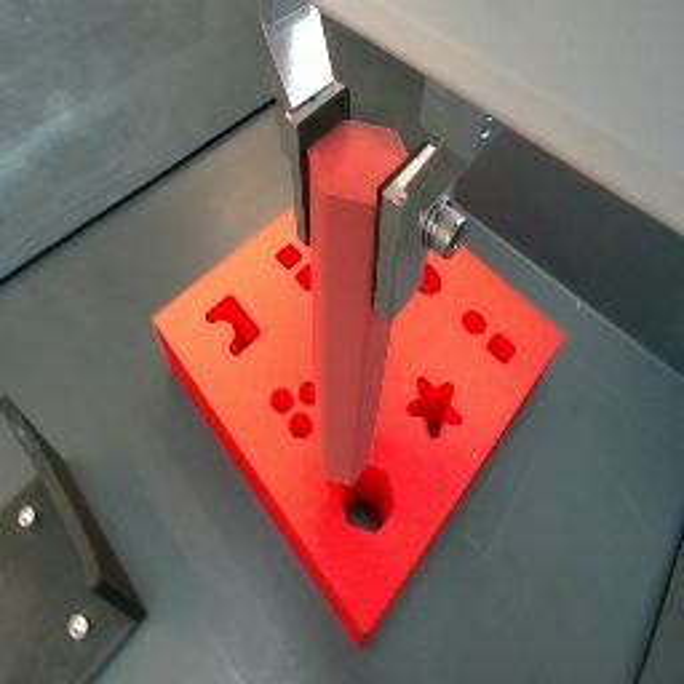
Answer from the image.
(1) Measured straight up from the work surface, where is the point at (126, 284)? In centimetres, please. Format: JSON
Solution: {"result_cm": 0.0}
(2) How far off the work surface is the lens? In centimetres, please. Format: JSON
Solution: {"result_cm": 30.2}
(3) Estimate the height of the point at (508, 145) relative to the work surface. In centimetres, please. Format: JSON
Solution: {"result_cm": 7.5}
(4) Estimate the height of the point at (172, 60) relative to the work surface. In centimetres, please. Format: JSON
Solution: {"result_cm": 5.8}
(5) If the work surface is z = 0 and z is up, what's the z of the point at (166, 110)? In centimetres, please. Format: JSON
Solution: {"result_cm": 3.3}
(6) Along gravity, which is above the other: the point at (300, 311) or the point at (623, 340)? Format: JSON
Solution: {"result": "point at (300, 311)"}
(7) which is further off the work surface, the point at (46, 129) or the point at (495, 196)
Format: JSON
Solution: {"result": "point at (46, 129)"}
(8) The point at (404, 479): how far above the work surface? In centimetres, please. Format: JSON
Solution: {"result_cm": 4.9}
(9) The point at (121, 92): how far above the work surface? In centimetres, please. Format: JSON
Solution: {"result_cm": 5.5}
